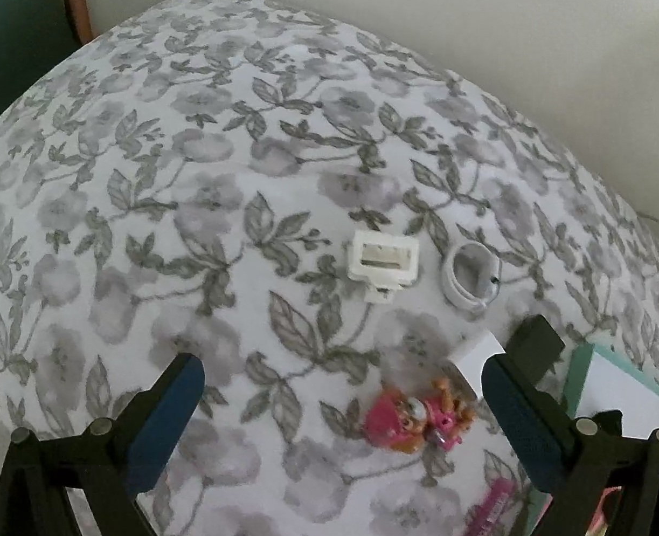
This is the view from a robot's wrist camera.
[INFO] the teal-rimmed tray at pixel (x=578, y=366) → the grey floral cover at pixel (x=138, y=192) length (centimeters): 44.2
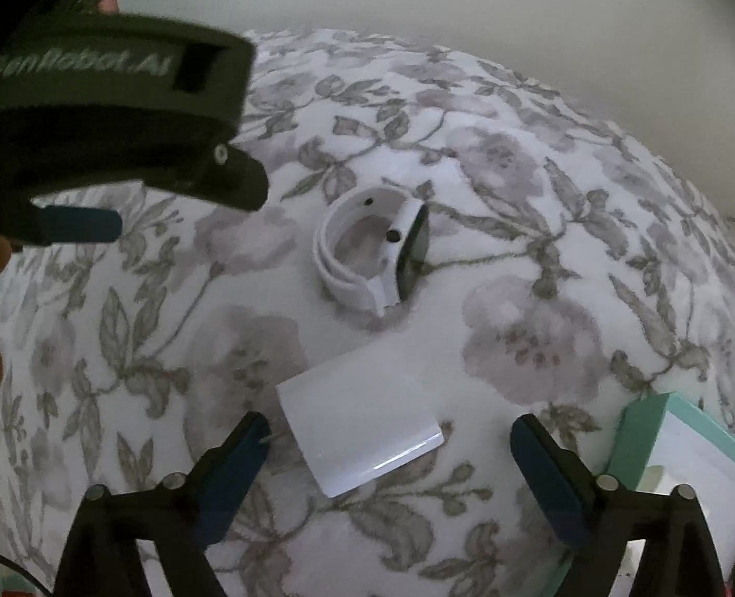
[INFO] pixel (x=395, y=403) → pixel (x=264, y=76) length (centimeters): 34.4
